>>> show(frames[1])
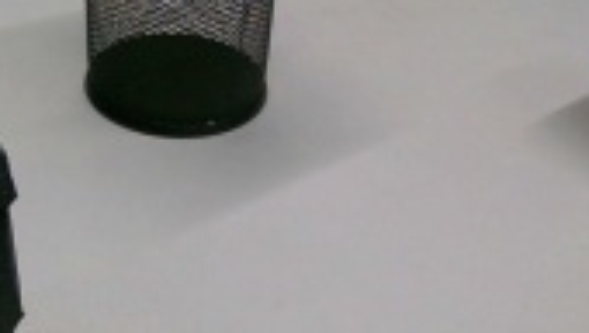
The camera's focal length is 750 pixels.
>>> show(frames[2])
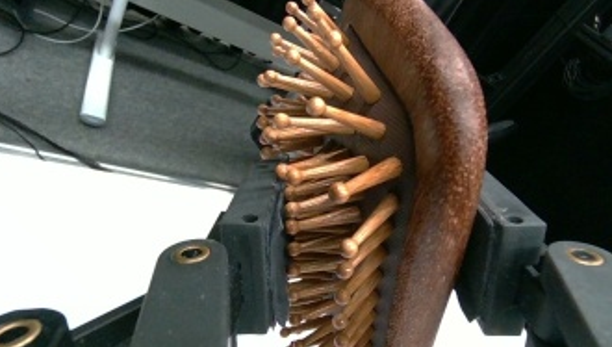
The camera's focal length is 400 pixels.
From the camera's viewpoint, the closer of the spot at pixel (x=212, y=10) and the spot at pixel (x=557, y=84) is the spot at pixel (x=557, y=84).
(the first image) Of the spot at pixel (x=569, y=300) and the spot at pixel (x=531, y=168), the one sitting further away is the spot at pixel (x=531, y=168).
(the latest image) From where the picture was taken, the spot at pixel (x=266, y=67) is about 226.1 centimetres away.
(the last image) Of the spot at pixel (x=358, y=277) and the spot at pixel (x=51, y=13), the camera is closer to the spot at pixel (x=358, y=277).
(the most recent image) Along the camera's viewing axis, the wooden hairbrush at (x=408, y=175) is 8.1 centimetres out.
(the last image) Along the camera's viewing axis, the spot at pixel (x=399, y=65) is 7.8 centimetres out.
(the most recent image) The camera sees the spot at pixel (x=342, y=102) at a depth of 9.4 centimetres.
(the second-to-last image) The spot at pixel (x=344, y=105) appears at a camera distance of 36.2 centimetres.
